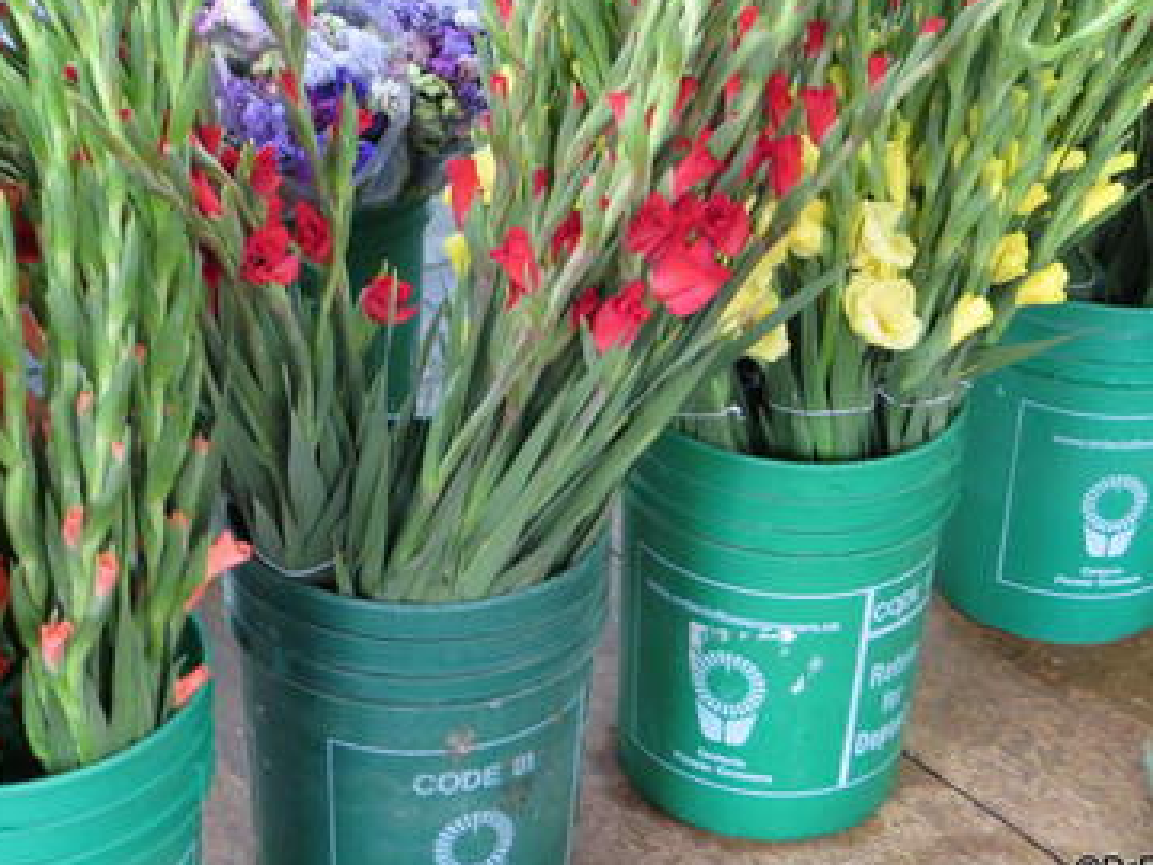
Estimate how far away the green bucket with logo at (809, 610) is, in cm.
149.0
